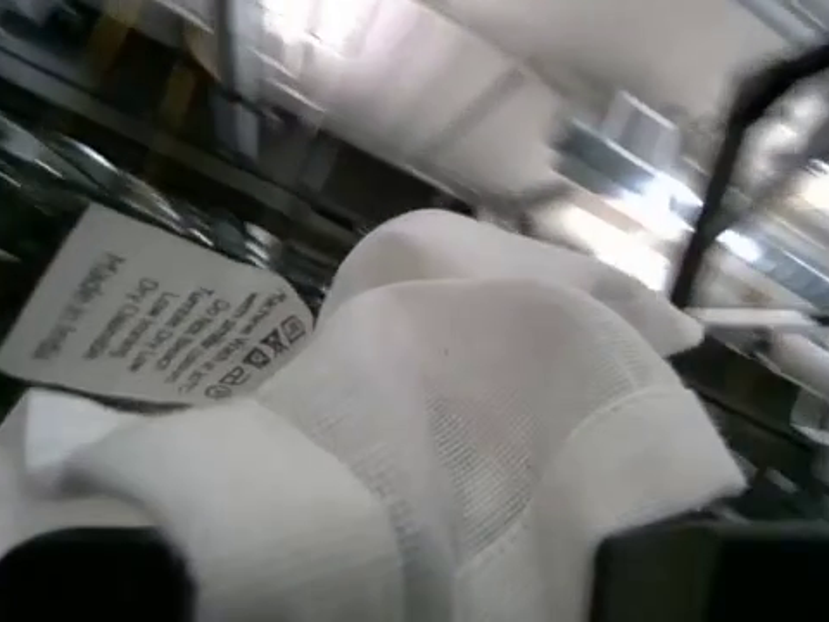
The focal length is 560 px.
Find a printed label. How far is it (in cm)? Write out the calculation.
Pixel: (154, 330)
Edge pixels: (129, 400), (190, 242)
Size in the image = √((190 - 129)² + (400 - 242)²) = 169 px
True size ≈ 7.1 cm
Distance from the camera = focal length · true size / size in the image = 560 · 7.1 / 169 = 23.5 cm
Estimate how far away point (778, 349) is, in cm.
472.0
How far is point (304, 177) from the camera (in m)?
4.351
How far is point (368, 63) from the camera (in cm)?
324.7
